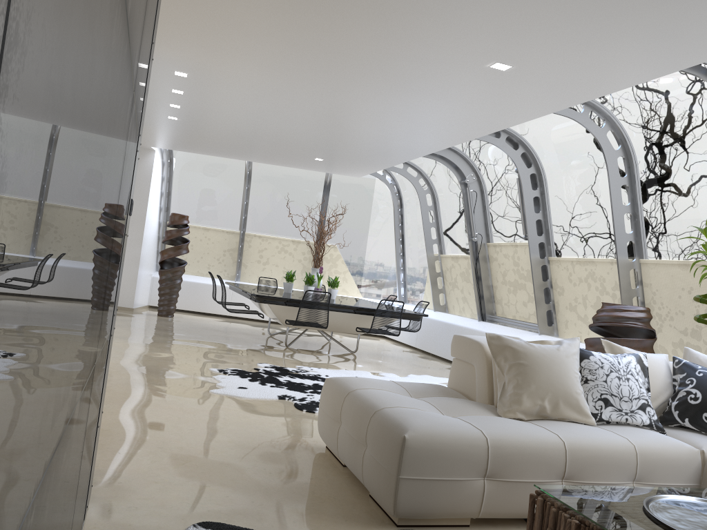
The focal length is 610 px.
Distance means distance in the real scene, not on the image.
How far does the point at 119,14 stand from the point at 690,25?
3.68 meters

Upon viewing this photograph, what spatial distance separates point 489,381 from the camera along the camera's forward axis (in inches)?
153

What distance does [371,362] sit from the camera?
8.47m

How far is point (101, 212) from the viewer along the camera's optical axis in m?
1.22

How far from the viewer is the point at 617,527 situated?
2.10 metres

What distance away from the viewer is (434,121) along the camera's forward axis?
6.53 metres

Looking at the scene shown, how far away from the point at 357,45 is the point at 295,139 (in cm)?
379

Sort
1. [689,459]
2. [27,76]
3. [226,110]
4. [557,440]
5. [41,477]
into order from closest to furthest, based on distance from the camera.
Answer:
[27,76], [41,477], [557,440], [689,459], [226,110]

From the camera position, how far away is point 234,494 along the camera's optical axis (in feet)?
9.99

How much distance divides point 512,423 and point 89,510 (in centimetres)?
211

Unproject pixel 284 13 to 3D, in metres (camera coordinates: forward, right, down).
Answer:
(4.26, -0.48, -1.75)

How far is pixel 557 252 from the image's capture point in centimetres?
780

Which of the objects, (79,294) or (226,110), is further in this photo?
(226,110)

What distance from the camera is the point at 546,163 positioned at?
7.67 meters

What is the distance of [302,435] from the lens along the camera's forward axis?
430 cm

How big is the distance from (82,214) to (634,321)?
5408 millimetres

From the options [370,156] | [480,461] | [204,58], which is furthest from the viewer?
[370,156]

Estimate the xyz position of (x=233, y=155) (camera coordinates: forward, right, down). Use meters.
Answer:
(10.36, -2.03, -1.85)

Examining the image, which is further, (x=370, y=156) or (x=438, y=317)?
(x=438, y=317)

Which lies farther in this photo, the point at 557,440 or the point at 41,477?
the point at 557,440

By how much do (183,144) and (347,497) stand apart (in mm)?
7950

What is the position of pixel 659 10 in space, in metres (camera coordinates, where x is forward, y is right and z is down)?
(3.51, 1.76, -1.46)

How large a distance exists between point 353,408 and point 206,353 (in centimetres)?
419
